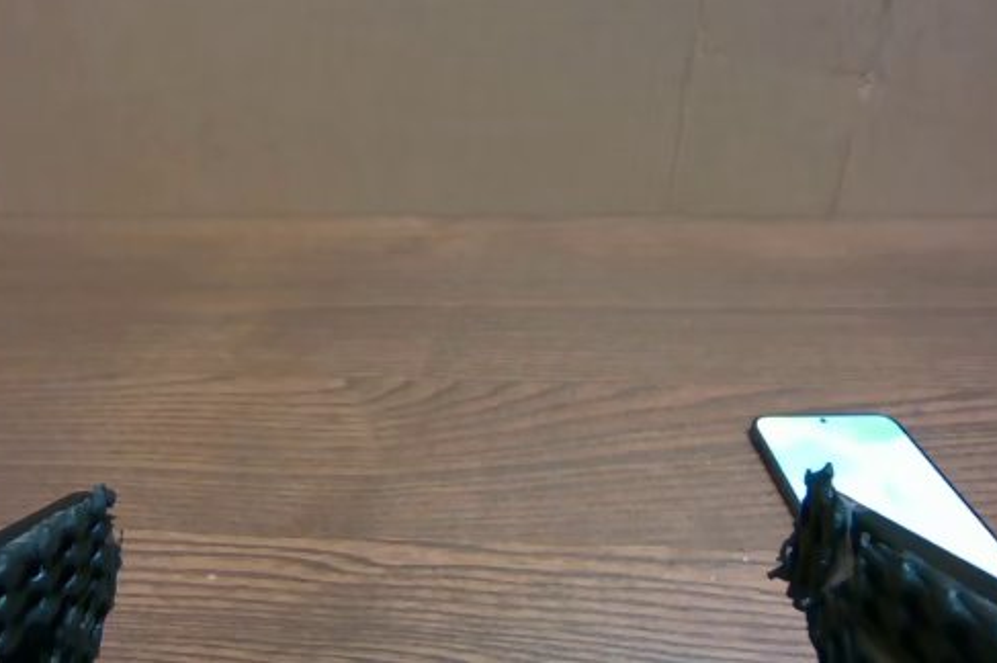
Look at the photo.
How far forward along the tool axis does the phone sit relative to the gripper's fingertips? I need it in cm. 17.4
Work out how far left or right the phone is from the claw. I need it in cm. right 21.8
